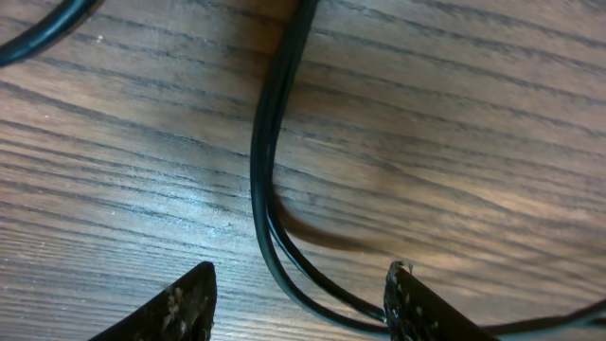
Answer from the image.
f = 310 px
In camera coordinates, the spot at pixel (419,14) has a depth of 9 centimetres.
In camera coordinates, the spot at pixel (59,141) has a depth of 9 centimetres.
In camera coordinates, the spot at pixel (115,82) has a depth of 9 centimetres.
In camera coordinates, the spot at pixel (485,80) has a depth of 10 centimetres.
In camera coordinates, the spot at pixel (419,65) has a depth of 9 centimetres.
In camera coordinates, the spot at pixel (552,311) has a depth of 16 centimetres.
